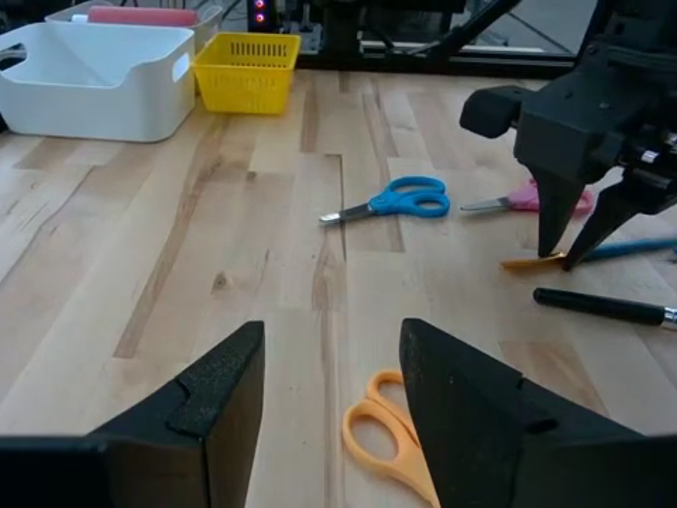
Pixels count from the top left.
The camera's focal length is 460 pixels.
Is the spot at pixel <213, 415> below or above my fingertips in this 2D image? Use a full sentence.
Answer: The spot at pixel <213, 415> appears below the fingertips in the 2D image.
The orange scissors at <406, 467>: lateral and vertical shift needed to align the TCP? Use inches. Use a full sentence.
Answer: The sideways and vertical offset from the gripper's axis to the orange scissors at <406, 467> is 1.6 inches to the right and 3.9 inches down.
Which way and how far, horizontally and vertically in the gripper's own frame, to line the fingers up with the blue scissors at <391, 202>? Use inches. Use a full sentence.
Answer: Aligning the claw with the blue scissors at <391, 202> in the gripper frame takes 2.8 inches to the right and 1.2 inches down.
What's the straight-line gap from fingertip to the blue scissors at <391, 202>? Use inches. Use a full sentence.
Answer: The distance separating the blue scissors at <391, 202> from the fingertips is 11.2 inches.
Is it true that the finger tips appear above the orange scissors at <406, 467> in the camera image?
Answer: Yes.
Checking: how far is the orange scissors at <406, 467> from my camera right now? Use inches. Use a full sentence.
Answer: The depth of the orange scissors at <406, 467> is 7.8 inches.
